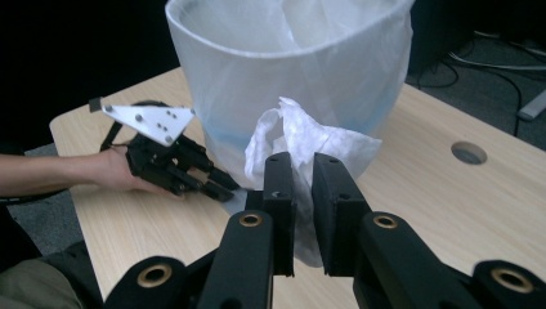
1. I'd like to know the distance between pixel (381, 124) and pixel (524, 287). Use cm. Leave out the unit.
24.5
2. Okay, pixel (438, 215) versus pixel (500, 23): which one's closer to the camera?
pixel (438, 215)
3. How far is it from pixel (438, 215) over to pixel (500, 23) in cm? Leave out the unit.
229.3
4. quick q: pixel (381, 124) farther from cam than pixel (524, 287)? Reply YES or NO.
YES
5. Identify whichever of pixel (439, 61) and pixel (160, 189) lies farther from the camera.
pixel (439, 61)
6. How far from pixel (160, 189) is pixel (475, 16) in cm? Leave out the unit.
230.4
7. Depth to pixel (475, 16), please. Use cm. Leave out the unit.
183.4
